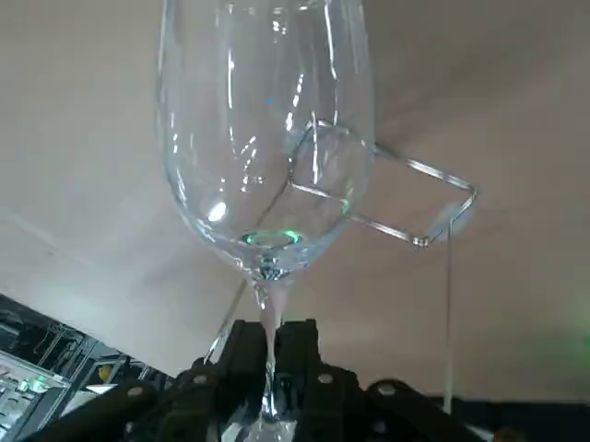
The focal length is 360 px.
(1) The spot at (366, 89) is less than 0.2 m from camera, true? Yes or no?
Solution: no
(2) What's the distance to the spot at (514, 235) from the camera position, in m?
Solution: 0.43 m
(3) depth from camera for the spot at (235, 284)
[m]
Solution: 0.74 m
